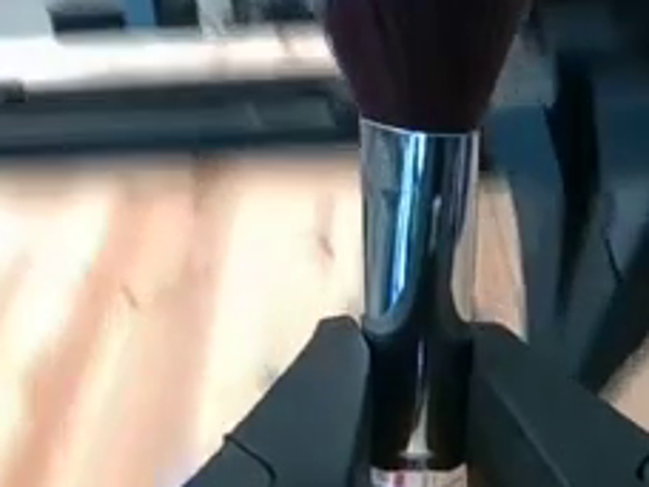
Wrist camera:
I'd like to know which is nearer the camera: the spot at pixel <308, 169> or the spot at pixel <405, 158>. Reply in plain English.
The spot at pixel <405, 158> is in front.

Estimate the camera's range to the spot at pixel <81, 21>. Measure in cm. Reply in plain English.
176.0 centimetres from the camera.

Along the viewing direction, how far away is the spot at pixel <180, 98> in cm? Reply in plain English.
It's roughly 53.0 centimetres from the lens.

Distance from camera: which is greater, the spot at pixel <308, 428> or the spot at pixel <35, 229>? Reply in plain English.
I think the spot at pixel <35, 229>.

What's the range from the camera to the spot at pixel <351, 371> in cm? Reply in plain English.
The depth is 9.0 centimetres.

